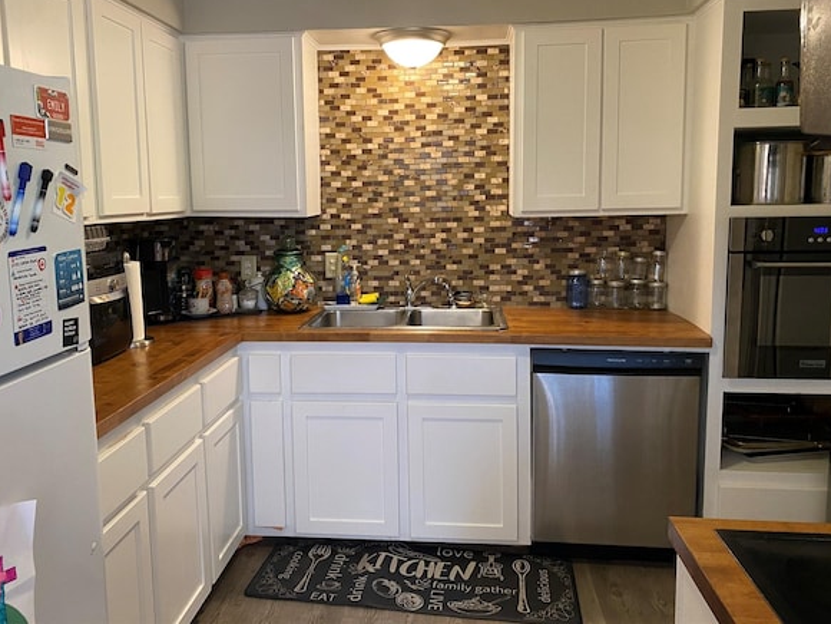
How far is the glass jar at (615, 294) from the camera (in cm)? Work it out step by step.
Endpoints: (617, 279), (617, 308)
True size ≈ 12.8 cm
Size in the image = 308 − 279 = 29 px
Focal length ≈ 670 px
Distance from the camera = focal length × true size / size in the image = 670 × 12.8 / 29 = 295.7 cm
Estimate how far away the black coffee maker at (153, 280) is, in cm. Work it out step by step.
Endpoints: (151, 238), (166, 321)
True size ≈ 35.2 cm
Size in the image = √((166 − 151)² + (321 − 238)²) = 84 px
Distance from the camera = focal length × true size / size in the image = 670 × 35.2 / 84 = 280.8 cm
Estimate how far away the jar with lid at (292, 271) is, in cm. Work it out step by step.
Endpoints: (289, 238), (289, 313)
True size ≈ 33.0 cm
Size in the image = 313 − 238 = 75 px
Distance from the camera = focal length × true size / size in the image = 670 × 33.0 / 75 = 294.8 cm
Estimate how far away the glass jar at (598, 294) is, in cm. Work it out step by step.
Endpoints: (598, 277), (597, 307)
True size ≈ 13.7 cm
Size in the image = √((598 − 597)² + (307 − 277)²) = 30 px
Distance from the camera = focal length × true size / size in the image = 670 × 13.7 / 30 = 306.0 cm
